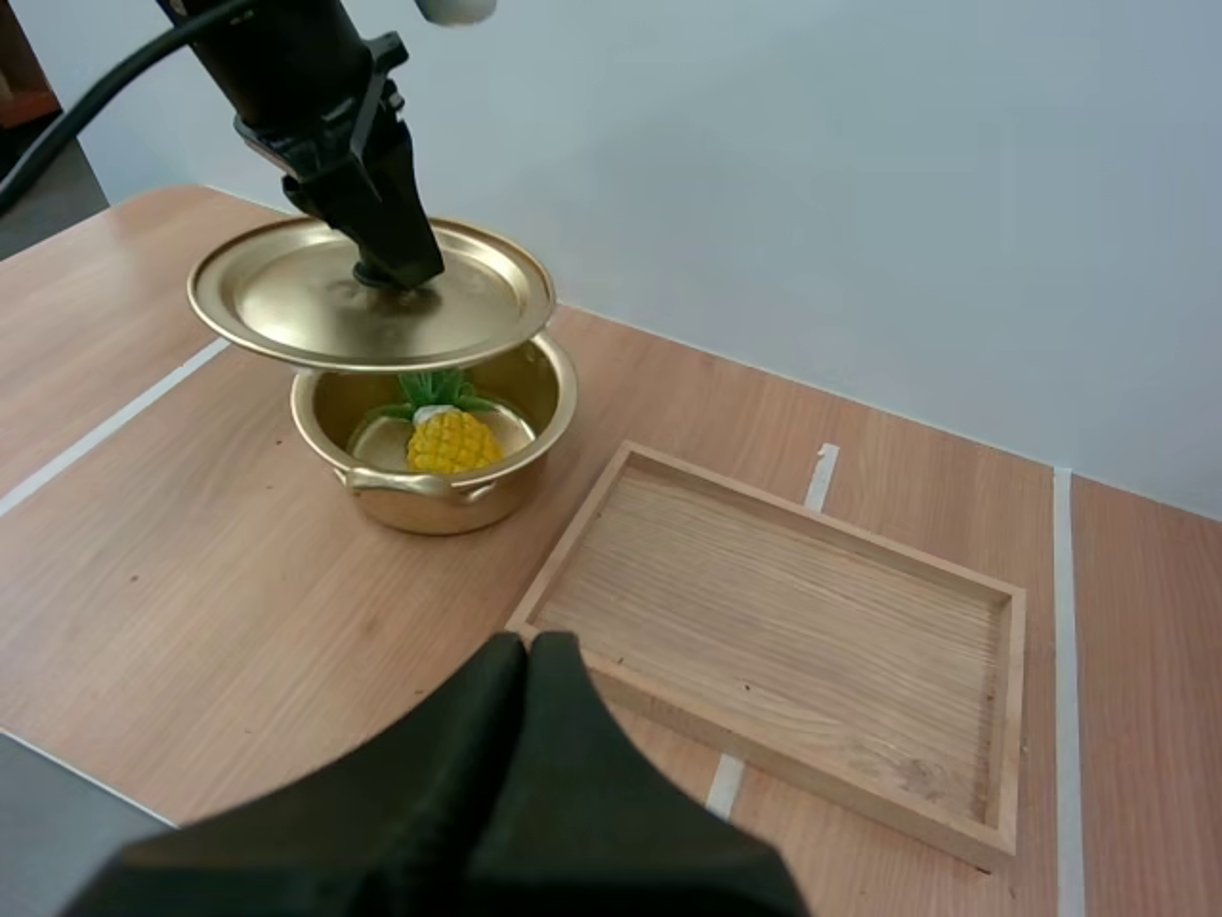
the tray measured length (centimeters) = 26.0
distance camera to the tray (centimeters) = 41.7
